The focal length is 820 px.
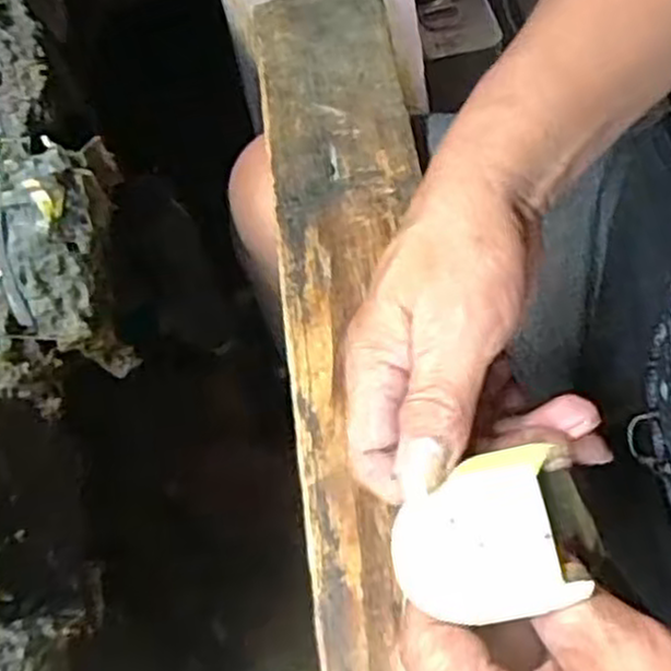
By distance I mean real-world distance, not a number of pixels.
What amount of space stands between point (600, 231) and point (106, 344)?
0.261 meters

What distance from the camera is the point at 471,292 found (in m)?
0.282

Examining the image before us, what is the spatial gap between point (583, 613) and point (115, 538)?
0.650m

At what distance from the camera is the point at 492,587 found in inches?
10.73

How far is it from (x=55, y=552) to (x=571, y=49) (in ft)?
2.259

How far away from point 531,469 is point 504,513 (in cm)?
1.7

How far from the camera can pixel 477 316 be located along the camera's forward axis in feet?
0.930

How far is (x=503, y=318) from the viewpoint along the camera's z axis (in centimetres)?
28.7

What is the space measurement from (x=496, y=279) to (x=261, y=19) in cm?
31.9

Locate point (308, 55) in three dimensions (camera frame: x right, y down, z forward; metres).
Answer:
(-0.017, -0.181, 0.506)

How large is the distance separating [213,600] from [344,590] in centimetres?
51.4

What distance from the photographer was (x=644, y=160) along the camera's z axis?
1.396 ft

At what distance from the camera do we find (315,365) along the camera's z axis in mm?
422

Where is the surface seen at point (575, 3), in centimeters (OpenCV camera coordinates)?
(9.7, -13.4, 31.4)

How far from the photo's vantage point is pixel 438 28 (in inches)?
34.46

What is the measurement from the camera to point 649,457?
415mm

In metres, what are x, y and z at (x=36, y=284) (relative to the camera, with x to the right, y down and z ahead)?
(-0.119, -0.021, 0.329)

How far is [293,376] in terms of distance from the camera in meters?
0.421
